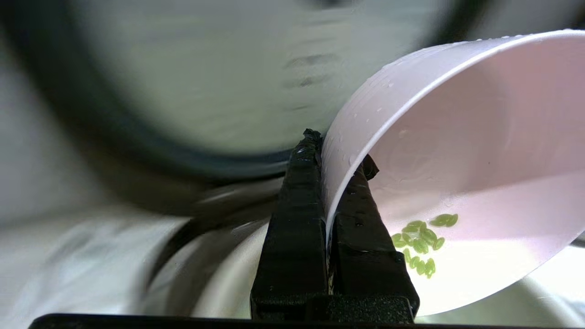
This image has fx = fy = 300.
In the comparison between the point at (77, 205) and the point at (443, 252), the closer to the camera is the point at (443, 252).
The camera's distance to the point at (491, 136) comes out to 0.163 m.
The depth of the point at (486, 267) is 0.168 m.
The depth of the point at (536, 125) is 0.146 m.
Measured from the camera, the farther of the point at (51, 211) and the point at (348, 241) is the point at (51, 211).
